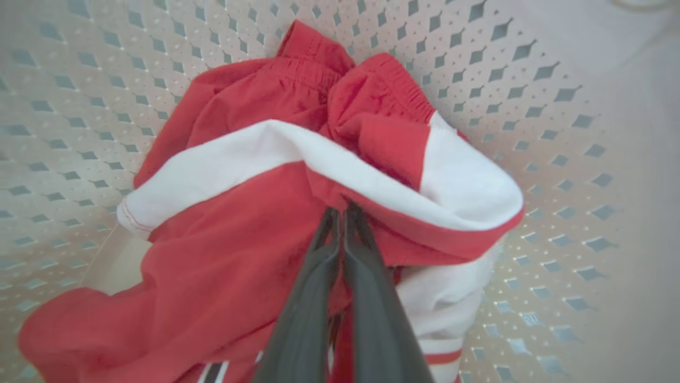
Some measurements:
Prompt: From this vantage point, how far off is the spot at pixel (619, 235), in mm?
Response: 90 millimetres.

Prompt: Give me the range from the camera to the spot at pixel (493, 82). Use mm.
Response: 122 millimetres.

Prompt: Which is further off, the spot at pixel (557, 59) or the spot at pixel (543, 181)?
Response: The spot at pixel (543, 181).

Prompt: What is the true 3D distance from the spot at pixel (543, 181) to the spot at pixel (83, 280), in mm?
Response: 277 millimetres.

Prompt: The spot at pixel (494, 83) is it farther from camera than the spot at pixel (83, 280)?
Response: Nope.

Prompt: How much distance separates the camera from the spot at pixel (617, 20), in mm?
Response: 78 millimetres.

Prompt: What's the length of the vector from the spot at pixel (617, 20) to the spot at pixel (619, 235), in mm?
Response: 75 millimetres.

